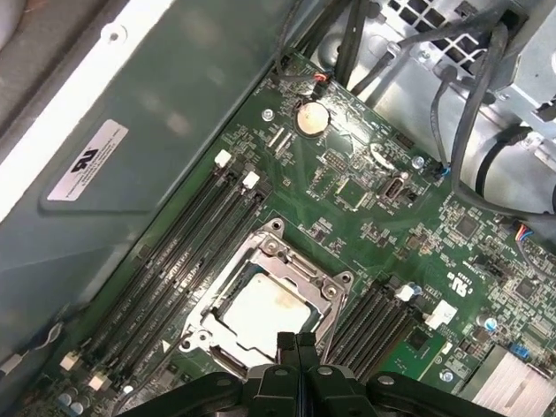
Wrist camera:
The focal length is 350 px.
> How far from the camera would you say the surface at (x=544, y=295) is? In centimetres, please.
23.2
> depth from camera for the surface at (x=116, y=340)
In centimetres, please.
21.3
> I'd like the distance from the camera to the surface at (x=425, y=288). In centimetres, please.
22.7
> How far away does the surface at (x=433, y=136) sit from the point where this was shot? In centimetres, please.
24.0
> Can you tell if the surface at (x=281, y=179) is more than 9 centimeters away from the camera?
Yes.
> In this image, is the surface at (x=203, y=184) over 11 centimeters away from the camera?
Yes.
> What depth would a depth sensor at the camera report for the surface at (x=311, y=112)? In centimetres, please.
21.7
